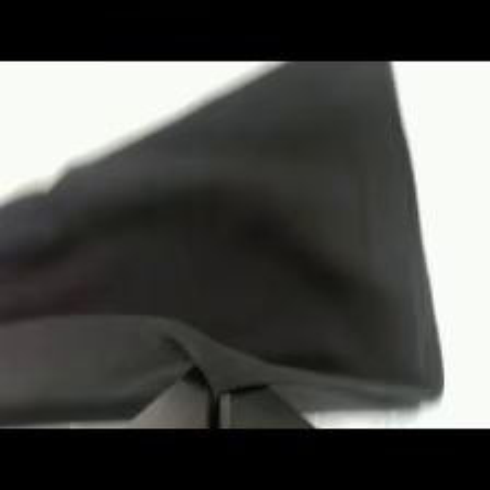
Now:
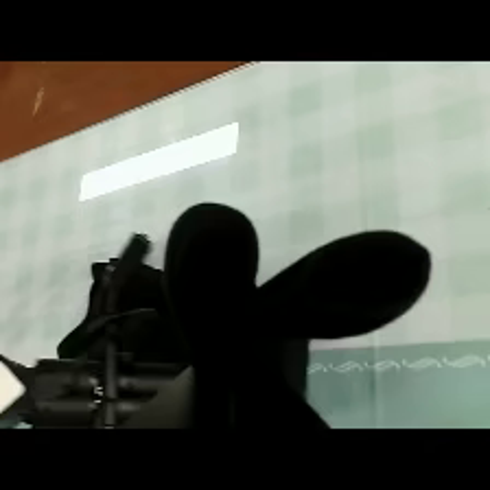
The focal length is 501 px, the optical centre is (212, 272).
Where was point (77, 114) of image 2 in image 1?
out of view
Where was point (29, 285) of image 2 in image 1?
out of view
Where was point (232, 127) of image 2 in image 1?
out of view
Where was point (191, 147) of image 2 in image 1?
out of view
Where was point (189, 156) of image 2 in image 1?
out of view
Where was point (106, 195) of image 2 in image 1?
out of view
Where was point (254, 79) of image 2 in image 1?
out of view
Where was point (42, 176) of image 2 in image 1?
out of view
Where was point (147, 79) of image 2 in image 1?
out of view
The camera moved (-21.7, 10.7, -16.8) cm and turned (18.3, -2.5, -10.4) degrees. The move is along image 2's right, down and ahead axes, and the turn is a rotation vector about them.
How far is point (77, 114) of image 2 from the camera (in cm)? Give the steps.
Match in image 1: out of view, so can't triangulate
Estimated depth ≈ 83.4 cm
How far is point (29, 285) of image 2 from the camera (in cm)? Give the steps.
Match in image 1: out of view, so can't triangulate
Estimated depth ≈ 78.3 cm
